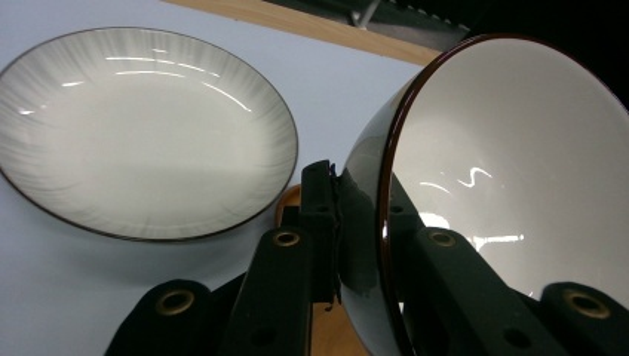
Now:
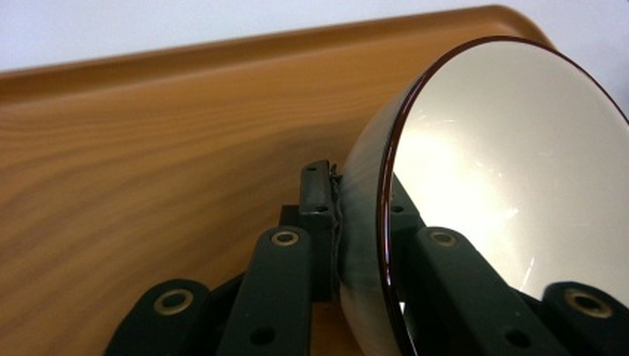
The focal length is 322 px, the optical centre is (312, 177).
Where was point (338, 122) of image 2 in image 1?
hidden
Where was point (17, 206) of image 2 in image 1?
hidden
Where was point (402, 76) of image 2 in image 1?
hidden
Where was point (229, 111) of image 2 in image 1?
hidden
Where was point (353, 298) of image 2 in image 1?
on the gripper
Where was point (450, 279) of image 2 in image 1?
on the gripper
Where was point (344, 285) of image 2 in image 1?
on the gripper
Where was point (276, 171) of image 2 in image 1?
hidden
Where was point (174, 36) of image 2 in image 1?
hidden
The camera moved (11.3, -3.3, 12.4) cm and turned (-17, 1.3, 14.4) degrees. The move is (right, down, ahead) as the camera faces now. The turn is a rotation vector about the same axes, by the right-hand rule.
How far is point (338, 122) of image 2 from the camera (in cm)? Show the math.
Match in image 1: hidden, so can't triangulate
Depth ≈ 17.0 cm
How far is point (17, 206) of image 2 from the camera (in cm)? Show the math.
Match in image 1: hidden, so can't triangulate
Depth ≈ 11.4 cm
